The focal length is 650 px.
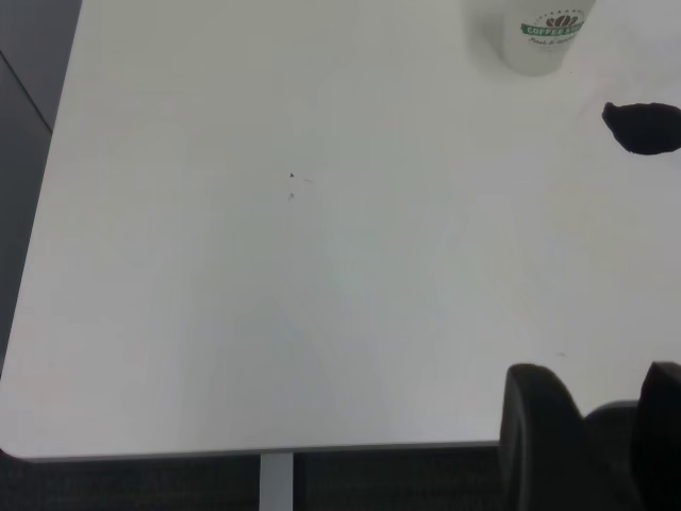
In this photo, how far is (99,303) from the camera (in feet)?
1.695

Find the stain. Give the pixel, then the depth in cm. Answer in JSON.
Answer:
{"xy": [644, 126], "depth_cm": 58.4}

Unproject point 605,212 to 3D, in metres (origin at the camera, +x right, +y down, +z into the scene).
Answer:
(0.214, -0.042, 0.545)

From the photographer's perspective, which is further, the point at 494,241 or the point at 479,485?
the point at 479,485

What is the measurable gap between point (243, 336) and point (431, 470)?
0.817 meters

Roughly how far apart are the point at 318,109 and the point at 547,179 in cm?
21.3

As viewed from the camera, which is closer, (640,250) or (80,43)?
(640,250)

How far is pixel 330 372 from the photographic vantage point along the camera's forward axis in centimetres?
48.7

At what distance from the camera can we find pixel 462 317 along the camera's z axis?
0.504 metres

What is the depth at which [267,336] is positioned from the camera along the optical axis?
1.641ft

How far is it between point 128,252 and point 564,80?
1.378ft

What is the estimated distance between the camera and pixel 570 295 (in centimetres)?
51.0

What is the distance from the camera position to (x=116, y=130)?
0.593m

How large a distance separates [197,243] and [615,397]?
1.125 feet

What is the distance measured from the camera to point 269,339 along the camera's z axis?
0.500 meters

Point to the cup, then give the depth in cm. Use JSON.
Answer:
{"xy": [546, 36], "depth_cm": 57.4}

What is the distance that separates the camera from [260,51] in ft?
2.079

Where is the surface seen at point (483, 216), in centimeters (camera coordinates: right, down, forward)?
(11.4, -3.9, 54.5)

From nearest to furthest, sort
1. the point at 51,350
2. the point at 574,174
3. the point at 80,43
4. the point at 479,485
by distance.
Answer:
the point at 51,350 < the point at 574,174 < the point at 80,43 < the point at 479,485
